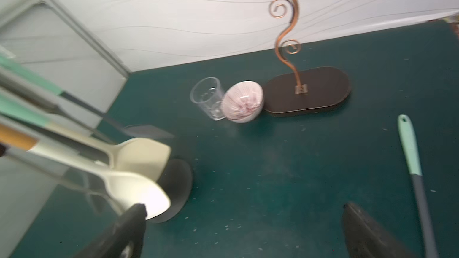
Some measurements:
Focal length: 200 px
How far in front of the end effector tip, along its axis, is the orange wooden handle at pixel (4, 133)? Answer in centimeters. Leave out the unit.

13.8

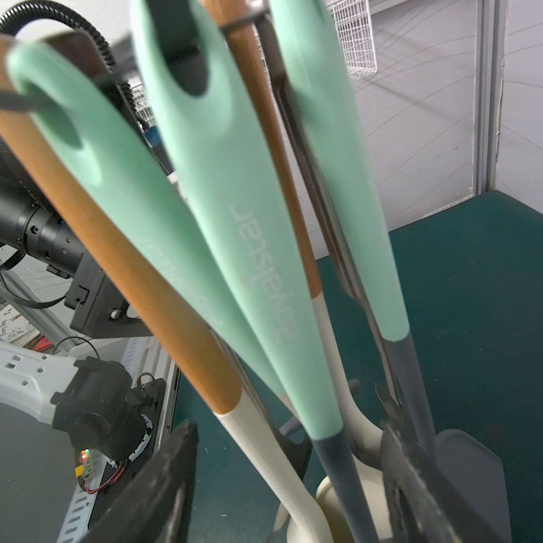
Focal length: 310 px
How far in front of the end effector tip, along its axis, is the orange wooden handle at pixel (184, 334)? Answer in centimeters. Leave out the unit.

2.1

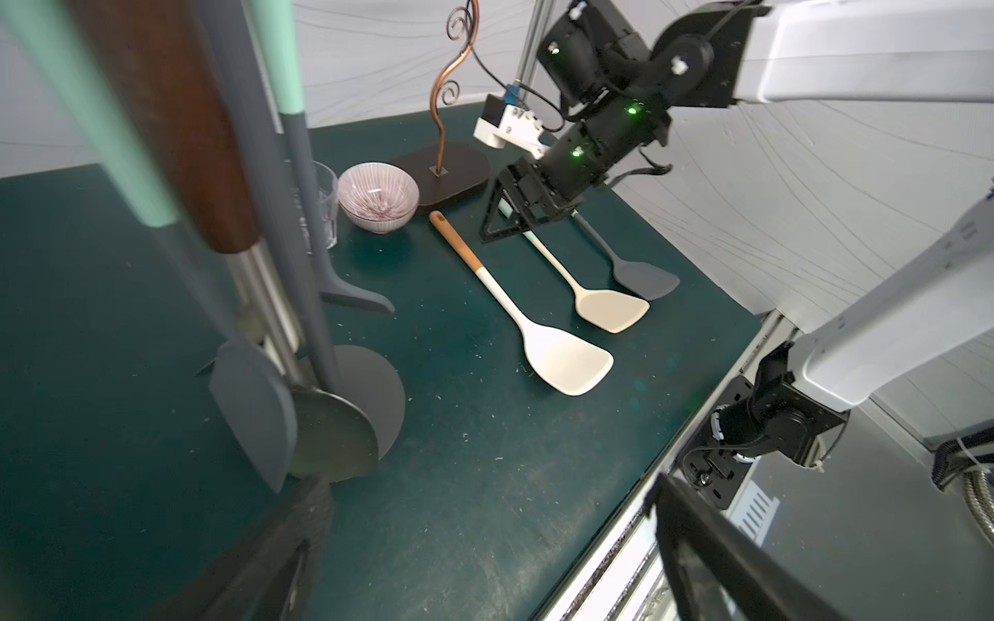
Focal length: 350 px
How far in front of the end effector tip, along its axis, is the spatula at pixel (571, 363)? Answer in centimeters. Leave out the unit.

29.7

